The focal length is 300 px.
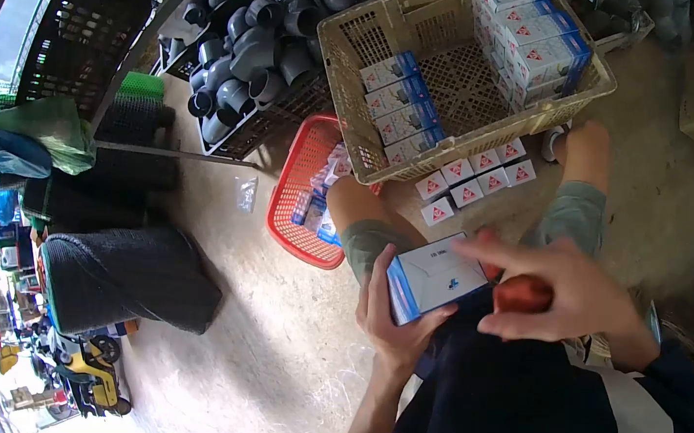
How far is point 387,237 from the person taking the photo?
0.610 meters

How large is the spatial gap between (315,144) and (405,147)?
1.615 ft

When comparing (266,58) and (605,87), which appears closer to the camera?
(605,87)

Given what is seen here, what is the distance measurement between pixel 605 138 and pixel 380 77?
0.496 metres

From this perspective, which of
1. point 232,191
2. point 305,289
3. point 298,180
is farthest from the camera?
point 232,191

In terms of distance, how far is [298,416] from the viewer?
1.285m

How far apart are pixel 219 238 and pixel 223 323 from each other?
45.5cm

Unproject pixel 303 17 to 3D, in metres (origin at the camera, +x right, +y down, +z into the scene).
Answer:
(-0.146, -0.556, 0.706)

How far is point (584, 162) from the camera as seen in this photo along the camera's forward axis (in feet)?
1.319

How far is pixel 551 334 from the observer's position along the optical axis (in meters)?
0.175

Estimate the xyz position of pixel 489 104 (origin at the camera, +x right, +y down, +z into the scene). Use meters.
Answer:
(0.334, -0.272, 0.624)

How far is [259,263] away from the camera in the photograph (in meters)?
1.306

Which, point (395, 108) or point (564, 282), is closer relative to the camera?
point (564, 282)

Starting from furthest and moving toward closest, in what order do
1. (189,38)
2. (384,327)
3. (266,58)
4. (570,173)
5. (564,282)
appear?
(266,58)
(189,38)
(570,173)
(384,327)
(564,282)

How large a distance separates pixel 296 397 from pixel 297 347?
314mm

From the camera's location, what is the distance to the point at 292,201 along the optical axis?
1.051 meters

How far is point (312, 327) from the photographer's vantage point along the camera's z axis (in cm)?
120.0

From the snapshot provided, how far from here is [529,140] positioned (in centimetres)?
82.5

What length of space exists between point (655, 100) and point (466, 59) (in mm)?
875

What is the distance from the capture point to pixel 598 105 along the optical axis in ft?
2.549

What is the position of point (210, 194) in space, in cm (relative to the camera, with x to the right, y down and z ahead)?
(-70.2, -10.5, 141.5)

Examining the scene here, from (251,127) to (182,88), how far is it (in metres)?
0.892

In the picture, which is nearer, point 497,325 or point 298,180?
point 497,325
